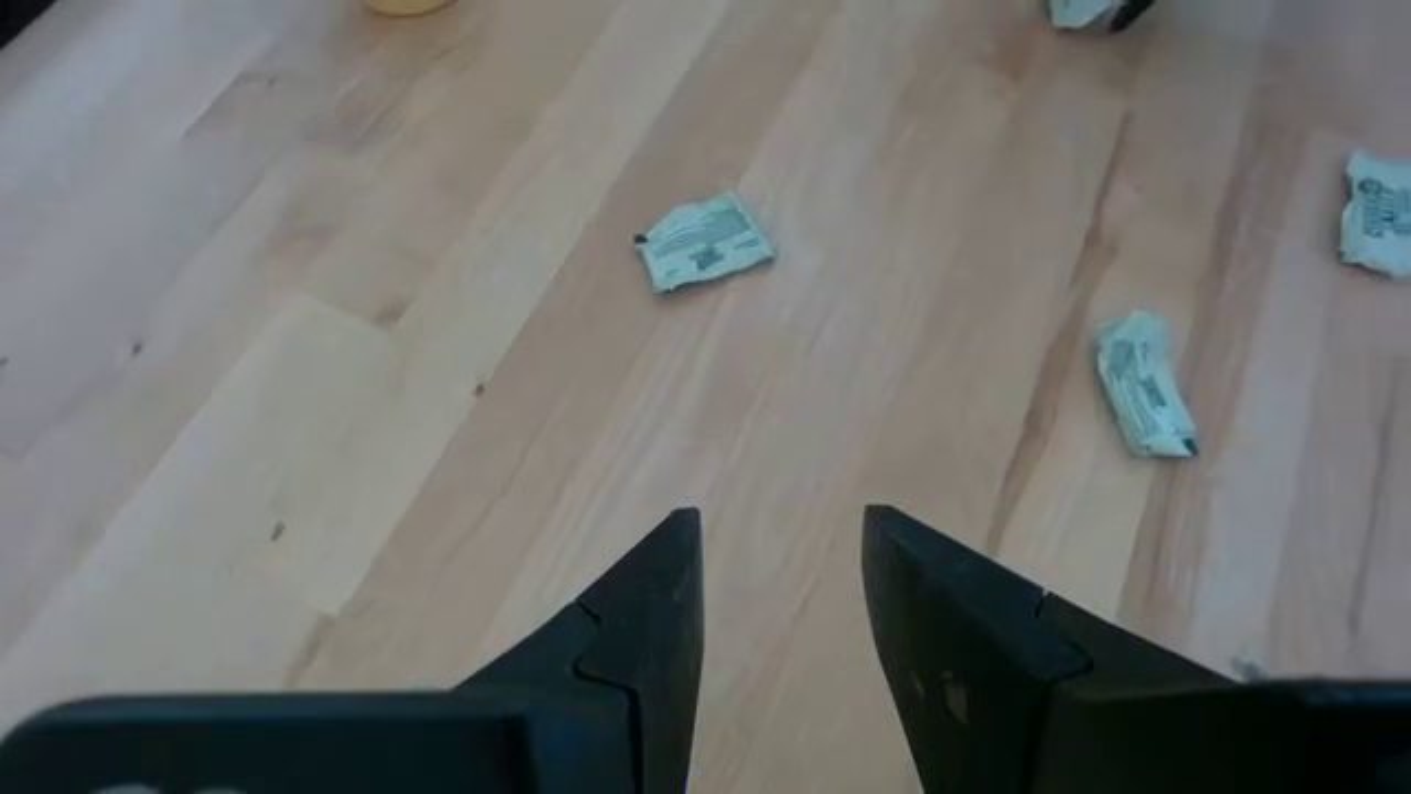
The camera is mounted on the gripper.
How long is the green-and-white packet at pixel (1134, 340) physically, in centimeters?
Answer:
Roughly 5.4 cm.
